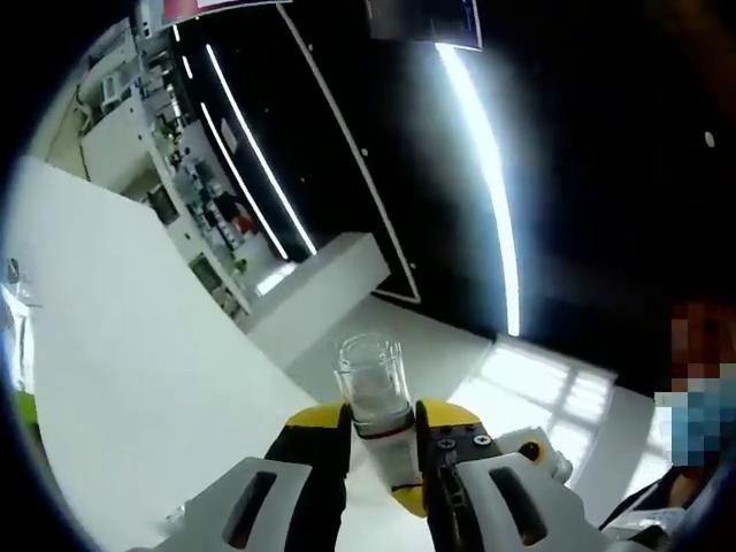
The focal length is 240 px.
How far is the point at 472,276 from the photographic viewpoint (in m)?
2.784

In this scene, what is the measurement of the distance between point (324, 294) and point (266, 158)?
3153mm

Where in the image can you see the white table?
(128, 345)

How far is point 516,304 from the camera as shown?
2.183 metres

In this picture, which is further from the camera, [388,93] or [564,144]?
[388,93]

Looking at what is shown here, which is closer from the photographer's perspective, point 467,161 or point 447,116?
point 447,116

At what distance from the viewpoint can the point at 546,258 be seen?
194.4 centimetres

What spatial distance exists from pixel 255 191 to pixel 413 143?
3.909 metres

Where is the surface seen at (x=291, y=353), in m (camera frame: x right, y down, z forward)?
(-1.117, 0.810, 2.890)

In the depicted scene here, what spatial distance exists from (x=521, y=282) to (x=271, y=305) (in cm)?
288.5

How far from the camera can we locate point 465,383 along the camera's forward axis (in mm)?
2633

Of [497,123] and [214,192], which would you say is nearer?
[497,123]

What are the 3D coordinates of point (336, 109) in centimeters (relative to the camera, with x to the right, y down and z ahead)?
(-52.1, -216.2, 232.7)

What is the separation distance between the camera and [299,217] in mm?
4451

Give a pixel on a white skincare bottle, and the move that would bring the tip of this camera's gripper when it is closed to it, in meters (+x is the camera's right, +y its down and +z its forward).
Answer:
(389, 451), offset (0.007, 0.026, -0.026)

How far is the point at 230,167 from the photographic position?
402.4cm

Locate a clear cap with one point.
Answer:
(373,377)

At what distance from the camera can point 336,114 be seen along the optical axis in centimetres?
236.0

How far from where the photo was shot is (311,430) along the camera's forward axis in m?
0.081

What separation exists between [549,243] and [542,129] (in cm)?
104.2
